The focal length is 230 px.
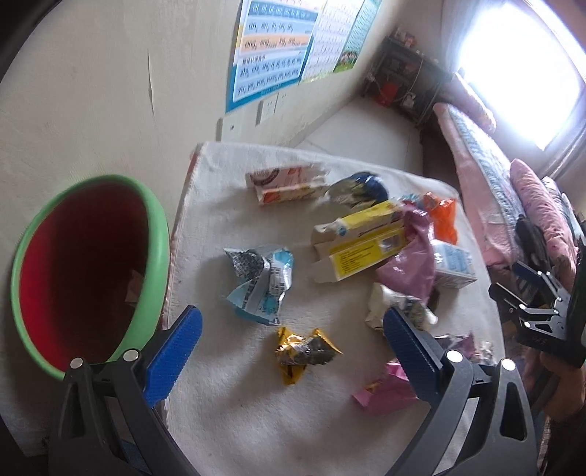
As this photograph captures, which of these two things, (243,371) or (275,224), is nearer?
(243,371)

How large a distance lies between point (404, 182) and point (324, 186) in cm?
20.9

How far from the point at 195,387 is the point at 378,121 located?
197.1 cm

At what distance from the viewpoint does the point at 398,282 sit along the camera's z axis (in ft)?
0.726

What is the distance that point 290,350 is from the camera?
15.5 cm

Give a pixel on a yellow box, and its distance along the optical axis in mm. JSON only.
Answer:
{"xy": [361, 244], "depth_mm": 242}

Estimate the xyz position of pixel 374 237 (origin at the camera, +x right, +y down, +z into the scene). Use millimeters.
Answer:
(93, -11, 249)

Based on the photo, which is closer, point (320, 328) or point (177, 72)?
point (320, 328)

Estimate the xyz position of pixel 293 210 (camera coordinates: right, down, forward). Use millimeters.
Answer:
(0, -45, 277)

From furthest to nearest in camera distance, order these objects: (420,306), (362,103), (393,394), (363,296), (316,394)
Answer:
1. (362,103)
2. (363,296)
3. (420,306)
4. (316,394)
5. (393,394)

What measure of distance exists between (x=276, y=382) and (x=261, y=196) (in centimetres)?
19.3

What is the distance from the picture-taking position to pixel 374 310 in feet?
0.719

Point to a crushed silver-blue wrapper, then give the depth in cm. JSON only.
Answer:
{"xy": [258, 283], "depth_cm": 18.8}

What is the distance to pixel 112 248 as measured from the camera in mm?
292

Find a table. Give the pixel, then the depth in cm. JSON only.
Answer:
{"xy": [227, 414], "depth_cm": 15.1}

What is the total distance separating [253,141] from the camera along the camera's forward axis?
0.666 m

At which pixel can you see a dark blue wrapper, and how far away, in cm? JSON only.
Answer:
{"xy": [357, 188], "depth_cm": 25.9}

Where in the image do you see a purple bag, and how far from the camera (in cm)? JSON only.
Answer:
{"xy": [410, 267], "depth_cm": 22.5}

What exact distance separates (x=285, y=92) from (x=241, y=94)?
0.250 m

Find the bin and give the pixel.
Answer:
(89, 270)

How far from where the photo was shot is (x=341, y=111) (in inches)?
57.10

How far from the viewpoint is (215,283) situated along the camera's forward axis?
208 mm

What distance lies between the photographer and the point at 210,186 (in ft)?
0.854
